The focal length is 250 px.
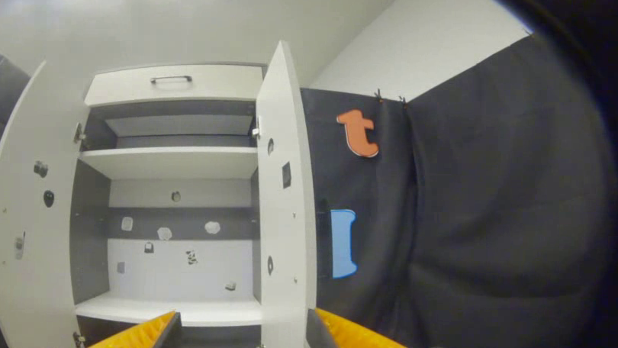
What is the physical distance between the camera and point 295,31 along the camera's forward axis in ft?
6.045

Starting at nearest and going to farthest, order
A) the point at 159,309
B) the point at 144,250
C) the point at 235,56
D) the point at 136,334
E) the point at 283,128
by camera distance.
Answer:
1. the point at 136,334
2. the point at 283,128
3. the point at 159,309
4. the point at 144,250
5. the point at 235,56

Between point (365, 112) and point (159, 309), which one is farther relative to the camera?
point (365, 112)

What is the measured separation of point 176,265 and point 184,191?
0.939 feet

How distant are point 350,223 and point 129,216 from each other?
842 millimetres

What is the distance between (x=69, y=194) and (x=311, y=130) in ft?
3.144

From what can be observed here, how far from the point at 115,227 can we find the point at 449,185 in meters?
1.333

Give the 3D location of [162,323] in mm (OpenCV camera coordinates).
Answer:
(-84, 102, 101)

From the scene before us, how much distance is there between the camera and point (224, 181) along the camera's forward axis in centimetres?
78.8

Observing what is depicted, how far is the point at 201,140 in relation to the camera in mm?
791

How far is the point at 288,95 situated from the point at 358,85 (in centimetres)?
169.5

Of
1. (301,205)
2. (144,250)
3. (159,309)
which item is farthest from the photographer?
(144,250)

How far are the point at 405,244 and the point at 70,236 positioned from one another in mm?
1264

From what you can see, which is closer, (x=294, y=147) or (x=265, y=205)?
(x=294, y=147)

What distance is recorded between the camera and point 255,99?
0.611 m

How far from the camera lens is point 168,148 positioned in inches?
19.88

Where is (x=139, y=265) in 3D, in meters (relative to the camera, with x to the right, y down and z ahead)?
(-0.535, 0.324, 0.589)

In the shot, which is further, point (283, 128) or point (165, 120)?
point (165, 120)

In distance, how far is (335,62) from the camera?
2201mm

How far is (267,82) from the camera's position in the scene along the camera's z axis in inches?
19.01

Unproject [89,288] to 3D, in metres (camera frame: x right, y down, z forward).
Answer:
(-0.575, 0.337, 0.381)

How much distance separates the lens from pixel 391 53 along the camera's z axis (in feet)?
4.838

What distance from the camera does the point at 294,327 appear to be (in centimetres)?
26.5
